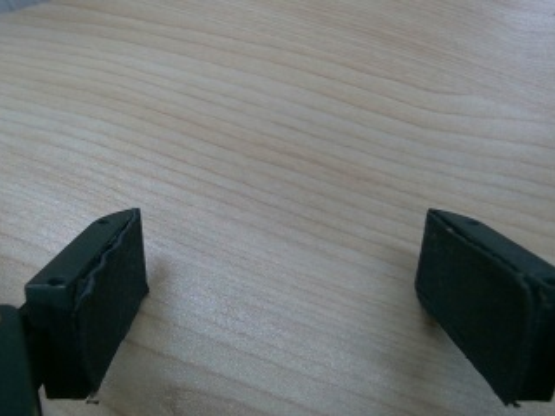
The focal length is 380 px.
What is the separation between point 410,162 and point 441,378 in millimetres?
65

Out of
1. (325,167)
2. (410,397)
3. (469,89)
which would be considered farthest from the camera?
(469,89)

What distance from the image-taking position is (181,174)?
11.9 centimetres

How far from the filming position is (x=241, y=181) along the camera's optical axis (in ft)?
0.39

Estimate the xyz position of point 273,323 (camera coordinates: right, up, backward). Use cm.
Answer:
(-0.1, -3.0, -9.8)

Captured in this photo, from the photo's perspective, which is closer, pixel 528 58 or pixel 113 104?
pixel 113 104

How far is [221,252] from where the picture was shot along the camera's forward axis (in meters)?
0.11

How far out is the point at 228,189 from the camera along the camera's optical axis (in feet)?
0.38

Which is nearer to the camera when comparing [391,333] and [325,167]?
[391,333]

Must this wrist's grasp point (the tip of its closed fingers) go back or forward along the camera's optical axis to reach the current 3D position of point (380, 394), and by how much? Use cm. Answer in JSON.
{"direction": "back", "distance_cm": 2.1}

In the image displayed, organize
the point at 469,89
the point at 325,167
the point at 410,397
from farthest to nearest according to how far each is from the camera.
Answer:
the point at 469,89
the point at 325,167
the point at 410,397

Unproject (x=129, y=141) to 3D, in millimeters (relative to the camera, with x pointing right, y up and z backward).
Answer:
(-50, 23, -124)

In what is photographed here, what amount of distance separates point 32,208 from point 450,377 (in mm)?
124

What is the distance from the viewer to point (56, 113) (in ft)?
0.42

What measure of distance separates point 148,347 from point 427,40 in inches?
6.03

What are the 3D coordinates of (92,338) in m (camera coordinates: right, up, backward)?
(-0.032, -0.023, -0.062)

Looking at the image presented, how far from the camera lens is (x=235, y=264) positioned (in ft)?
0.34

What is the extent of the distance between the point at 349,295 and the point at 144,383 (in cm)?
5.6

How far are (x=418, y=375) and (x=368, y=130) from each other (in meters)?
0.08

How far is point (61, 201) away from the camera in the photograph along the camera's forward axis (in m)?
0.11

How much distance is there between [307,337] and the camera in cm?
9.7

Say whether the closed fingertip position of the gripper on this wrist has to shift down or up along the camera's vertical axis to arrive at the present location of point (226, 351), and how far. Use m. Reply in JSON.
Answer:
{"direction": "down", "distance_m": 0.029}

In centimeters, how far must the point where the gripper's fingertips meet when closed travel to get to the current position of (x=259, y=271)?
1.5

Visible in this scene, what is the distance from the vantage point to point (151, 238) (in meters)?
0.11

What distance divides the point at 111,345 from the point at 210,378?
0.03 metres

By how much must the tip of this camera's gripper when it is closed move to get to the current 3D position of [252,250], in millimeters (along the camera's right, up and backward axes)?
(-8, -6, 5)

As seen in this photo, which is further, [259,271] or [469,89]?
[469,89]
